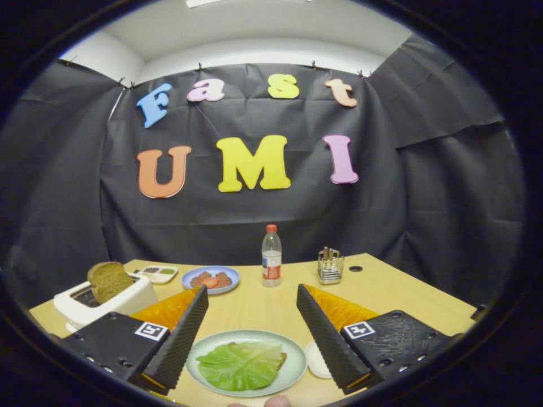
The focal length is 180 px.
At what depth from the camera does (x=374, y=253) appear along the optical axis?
0.927 meters

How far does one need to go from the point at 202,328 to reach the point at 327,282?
0.411 meters

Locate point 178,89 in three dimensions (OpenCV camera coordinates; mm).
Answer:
(-583, -865, 837)

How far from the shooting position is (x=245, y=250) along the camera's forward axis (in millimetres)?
873

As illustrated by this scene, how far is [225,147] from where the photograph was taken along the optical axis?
886 millimetres

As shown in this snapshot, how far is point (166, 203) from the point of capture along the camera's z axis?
2.716 ft

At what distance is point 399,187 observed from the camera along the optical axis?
89.2 cm

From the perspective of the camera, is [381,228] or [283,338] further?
[381,228]

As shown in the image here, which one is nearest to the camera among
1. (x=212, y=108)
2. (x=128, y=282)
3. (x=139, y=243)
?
(x=128, y=282)

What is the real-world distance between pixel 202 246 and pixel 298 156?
722 millimetres

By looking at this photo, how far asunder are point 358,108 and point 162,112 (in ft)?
4.017

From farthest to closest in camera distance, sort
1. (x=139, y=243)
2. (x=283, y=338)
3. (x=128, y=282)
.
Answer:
(x=139, y=243) → (x=283, y=338) → (x=128, y=282)

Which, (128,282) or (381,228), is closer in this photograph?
(128,282)

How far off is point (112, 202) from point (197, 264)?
0.641 m

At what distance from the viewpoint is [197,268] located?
0.624 metres

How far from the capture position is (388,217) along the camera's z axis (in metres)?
0.911

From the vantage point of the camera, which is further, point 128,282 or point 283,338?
point 283,338

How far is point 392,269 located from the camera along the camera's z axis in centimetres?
54.3

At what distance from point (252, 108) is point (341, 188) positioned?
70.8cm

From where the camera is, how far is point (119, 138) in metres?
0.742

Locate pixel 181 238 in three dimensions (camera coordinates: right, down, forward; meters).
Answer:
(-0.452, 0.202, 0.831)

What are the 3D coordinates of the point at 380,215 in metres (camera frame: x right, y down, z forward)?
(0.638, 0.072, 0.919)

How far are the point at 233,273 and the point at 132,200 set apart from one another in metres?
0.718
